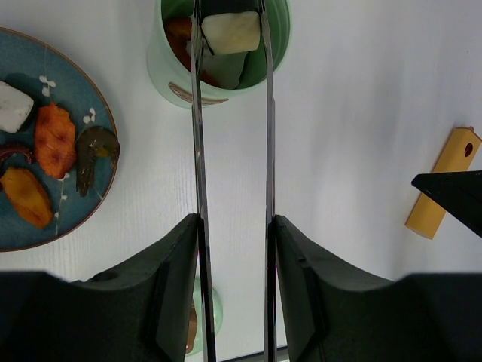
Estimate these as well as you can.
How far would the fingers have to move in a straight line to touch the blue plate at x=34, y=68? ~28.0 centimetres.
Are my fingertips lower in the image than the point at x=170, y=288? No.
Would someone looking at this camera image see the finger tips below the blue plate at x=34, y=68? Yes.
